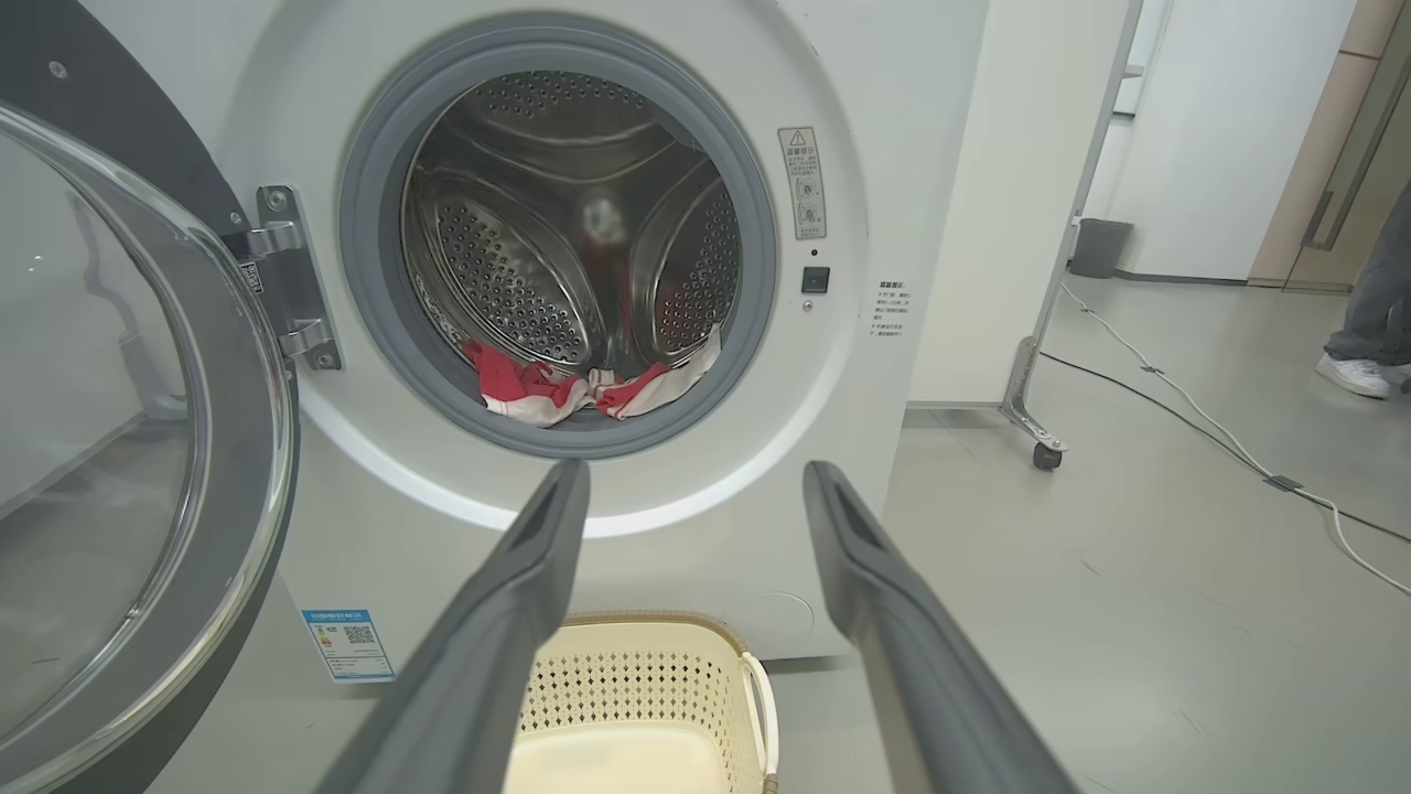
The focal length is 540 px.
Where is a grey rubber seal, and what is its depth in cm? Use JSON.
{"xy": [526, 42], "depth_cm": 35.9}
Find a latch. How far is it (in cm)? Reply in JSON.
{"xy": [271, 246], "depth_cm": 38.1}
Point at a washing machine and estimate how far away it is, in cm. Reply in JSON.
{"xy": [349, 191], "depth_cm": 39.1}
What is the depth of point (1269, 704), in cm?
64.5
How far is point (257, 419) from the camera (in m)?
0.290
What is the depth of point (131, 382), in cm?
27.5
